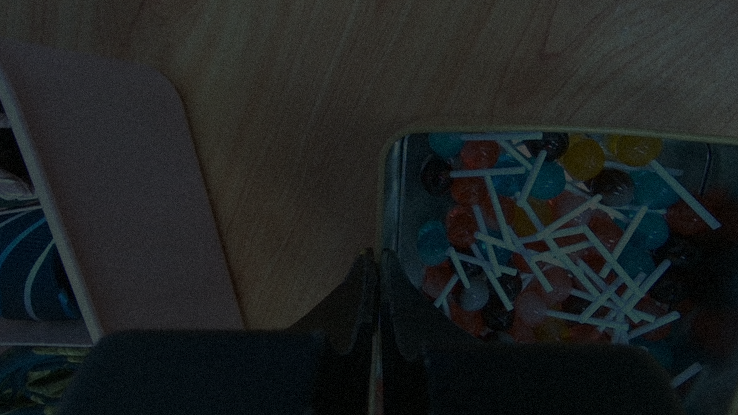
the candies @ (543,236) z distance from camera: 147 mm
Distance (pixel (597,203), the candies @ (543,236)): 23 mm
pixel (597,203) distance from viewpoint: 143 mm
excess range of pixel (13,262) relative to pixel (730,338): 35 mm
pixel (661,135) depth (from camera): 125 mm
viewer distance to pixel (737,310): 133 mm
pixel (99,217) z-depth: 142 mm
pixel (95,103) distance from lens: 147 mm
